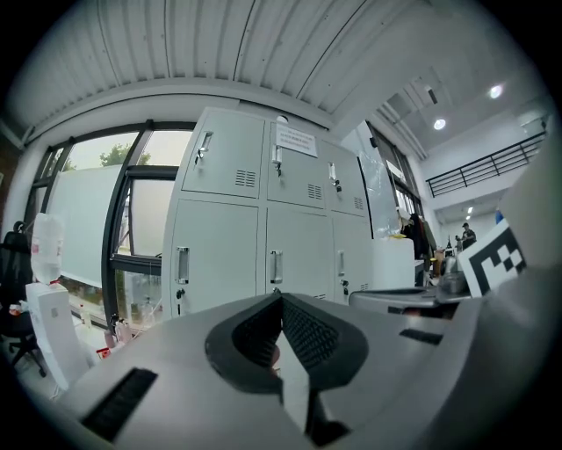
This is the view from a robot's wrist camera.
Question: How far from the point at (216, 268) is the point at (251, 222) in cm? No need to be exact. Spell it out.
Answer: Eighteen centimetres.

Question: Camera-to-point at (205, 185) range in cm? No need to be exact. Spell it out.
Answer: Forty centimetres.

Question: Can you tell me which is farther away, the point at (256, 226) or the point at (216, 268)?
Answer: The point at (256, 226).

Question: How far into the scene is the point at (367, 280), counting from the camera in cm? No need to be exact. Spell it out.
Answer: Fifty-eight centimetres.

